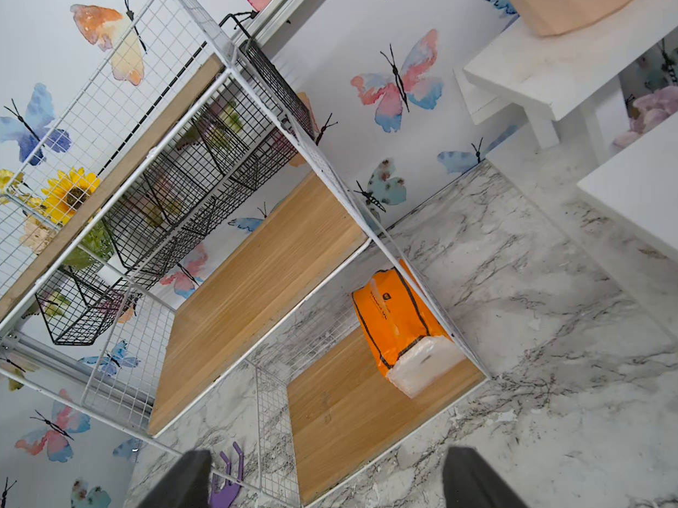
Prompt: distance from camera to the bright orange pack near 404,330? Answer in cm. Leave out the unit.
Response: 44

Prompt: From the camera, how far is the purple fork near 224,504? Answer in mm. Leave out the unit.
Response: 562

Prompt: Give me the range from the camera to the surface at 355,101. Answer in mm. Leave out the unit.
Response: 621

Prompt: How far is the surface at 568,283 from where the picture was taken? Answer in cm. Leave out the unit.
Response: 44

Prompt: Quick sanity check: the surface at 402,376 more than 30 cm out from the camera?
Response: yes

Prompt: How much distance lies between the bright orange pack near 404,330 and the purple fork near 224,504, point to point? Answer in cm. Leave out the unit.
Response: 41

